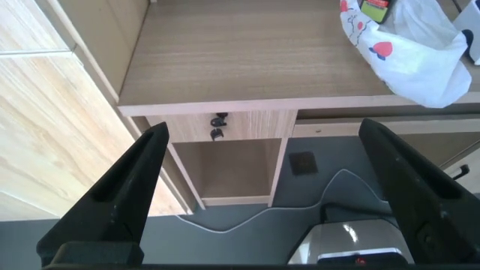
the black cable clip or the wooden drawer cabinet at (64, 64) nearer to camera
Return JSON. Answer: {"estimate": "wooden drawer cabinet"}
